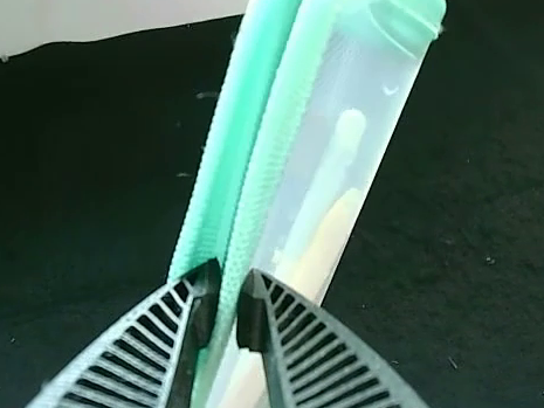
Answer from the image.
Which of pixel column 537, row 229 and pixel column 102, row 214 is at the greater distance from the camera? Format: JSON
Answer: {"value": "pixel column 102, row 214"}
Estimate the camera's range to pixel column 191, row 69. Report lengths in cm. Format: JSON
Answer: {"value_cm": 46.3}
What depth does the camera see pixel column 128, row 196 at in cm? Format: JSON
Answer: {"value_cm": 43.4}
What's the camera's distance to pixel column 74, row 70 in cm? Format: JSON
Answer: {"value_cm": 47.3}
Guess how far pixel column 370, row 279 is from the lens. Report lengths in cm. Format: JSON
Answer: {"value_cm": 33.8}
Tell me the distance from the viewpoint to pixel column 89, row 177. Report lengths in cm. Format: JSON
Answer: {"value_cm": 44.3}
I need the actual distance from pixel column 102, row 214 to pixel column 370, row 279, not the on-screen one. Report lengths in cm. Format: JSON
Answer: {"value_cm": 22.5}
